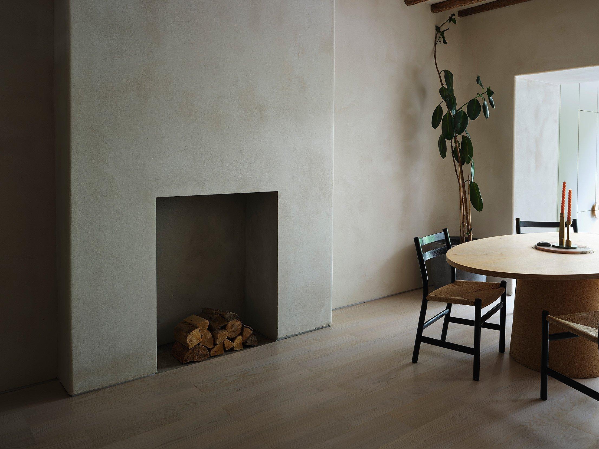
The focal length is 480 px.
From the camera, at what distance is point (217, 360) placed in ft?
11.1

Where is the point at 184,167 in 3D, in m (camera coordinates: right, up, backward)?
(-0.75, 0.37, -3.12)

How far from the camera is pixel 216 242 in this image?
3879 millimetres

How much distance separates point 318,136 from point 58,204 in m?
1.93

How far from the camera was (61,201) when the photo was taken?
2878 millimetres

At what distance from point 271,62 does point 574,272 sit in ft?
7.84

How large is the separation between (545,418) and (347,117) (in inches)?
114

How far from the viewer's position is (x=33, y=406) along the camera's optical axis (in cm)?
274

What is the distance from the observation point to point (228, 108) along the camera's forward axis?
328 centimetres

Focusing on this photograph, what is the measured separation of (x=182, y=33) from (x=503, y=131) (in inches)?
140

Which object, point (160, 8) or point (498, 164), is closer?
point (160, 8)

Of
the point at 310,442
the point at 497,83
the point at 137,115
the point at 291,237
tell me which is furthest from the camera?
the point at 497,83

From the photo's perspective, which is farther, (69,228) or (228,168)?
(228,168)

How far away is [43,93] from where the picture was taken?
292cm

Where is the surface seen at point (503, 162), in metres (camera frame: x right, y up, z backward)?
(2.17, 0.66, -5.11)

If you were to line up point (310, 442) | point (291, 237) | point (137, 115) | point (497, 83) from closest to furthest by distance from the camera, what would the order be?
point (310, 442) < point (137, 115) < point (291, 237) < point (497, 83)

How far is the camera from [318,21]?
375 centimetres

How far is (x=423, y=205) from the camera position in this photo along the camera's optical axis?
5218 mm

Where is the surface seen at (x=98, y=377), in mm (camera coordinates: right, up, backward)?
(-1219, -928, -2918)

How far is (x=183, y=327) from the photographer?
342cm

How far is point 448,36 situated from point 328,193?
2629mm

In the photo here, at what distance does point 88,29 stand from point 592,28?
169 inches

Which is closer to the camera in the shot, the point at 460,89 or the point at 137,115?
the point at 137,115
